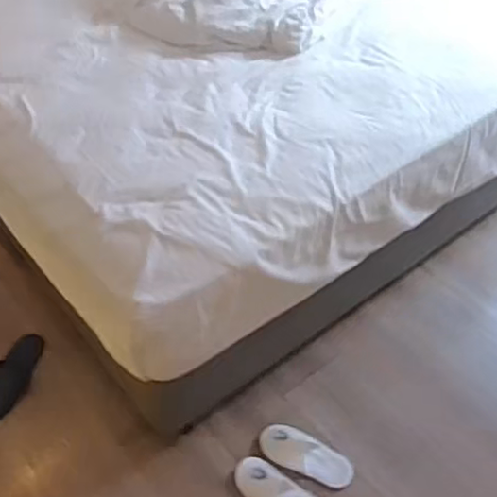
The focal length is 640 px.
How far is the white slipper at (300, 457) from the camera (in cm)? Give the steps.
Edge pixels: (259, 434), (354, 476)
Actual size across the line of sight ≈ 24.4 cm
Size in the image = sqrt((354 - 259)^2 + (476 - 434)^2) = 104 px
Distance from the camera = focal length * actual size / size in the image = 640 * 24.4 / 104 = 150.2 cm
